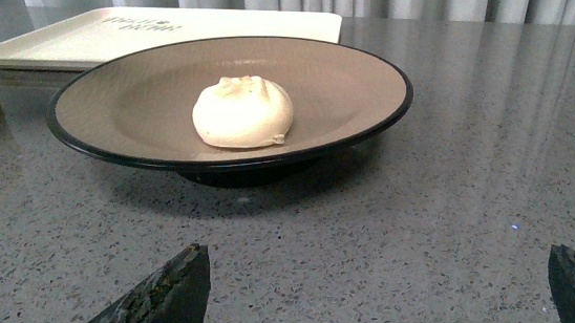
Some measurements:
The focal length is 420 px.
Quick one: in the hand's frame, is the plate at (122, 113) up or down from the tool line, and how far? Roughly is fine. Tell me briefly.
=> It's 3 cm down.
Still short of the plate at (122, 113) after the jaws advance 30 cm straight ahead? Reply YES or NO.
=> NO
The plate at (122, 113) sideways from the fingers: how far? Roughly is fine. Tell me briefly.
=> Something like 14 cm to the left.
